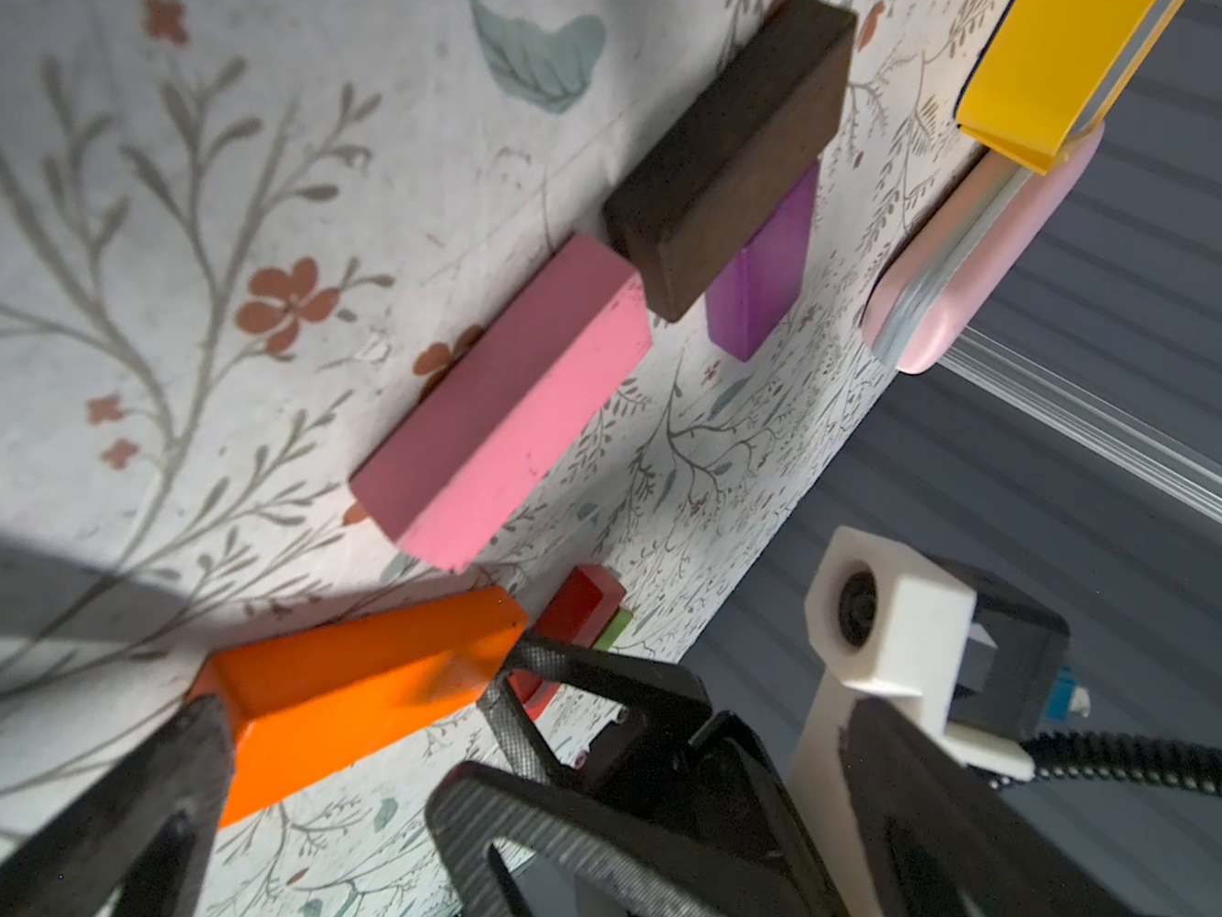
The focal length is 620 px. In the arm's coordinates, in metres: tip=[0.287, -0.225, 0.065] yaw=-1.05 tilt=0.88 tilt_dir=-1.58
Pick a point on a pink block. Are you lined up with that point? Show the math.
Pink block: at (461, 464)
Spot straight below the gripper: (361, 525)
Error right in the image ≈ 0.015 m
Error up in the image ≈ 0.018 m
Image right, in the arm's axes = (cos(yaw), sin(yaw)) = (cos(-1.05), sin(-1.05)) = (0.498, -0.867)
Image up, in the arm's axes = (-sin(yaw), cos(yaw)) = (0.867, 0.498)
Move = error right × image right + error up × image up = 0.015 × (0.498, -0.867) + 0.018 × (0.867, 0.498) = (0.023, -0.004) m
New position = tip + move = (0.287, -0.225) + (0.023, -0.004) = (0.310, -0.229) m
Distance to move = √(0.023² + (-0.004)²) = 0.023 m
Lined up (within 0.02 m)? 0.023 ≥ 0.02, so no
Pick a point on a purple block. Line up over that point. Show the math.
Purple block: at (749, 299)
Spot straight below the gripper: (361, 525)
Error right in the image ≈ 0.107 m
Error up in the image ≈ -0.006 m (as if seen from straight overhead; perspective puts the point's pixel above the landing spot)
Image right, in the arm's axes = (cos(yaw), sin(yaw)) = (cos(-1.05), sin(-1.05)) = (0.498, -0.867)
Image up, in the arm's axes = (-sin(yaw), cos(yaw)) = (0.867, 0.498)
Move = error right × image right + error up × image up = 0.107 × (0.498, -0.867) + (-0.006) × (0.867, 0.498) = (0.048, -0.096) m
New position = tip + move = (0.287, -0.225) + (0.048, -0.096) = (0.335, -0.321) m
Distance to move = √(0.048² + (-0.096)²) = 0.107 m
Lined up to begin with (within 0.02 m)? 0.107 ≥ 0.02, so no
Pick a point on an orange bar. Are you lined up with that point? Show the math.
Orange bar: at (332, 690)
Spot straight below the gripper: (361, 525)
Error right in the image ≈ -0.020 m
Error up in the image ≈ -0.017 m
Image right, in the arm's axes = (cos(yaw), sin(yaw)) = (cos(-1.05), sin(-1.05)) = (0.498, -0.867)
Image up, in the arm's axes = (-sin(yaw), cos(yaw)) = (0.867, 0.498)
Move = error right × image right + error up × image up = -0.020 × (0.498, -0.867) + (-0.017) × (0.867, 0.498) = (-0.025, 0.009) m
New position = tip + move = (0.287, -0.225) + (-0.025, 0.009) = (0.262, -0.216) m
Distance to move = √((-0.025)² + 0.009²) = 0.027 m
Lined up (within 0.02 m)? 0.027 ≥ 0.02, so no
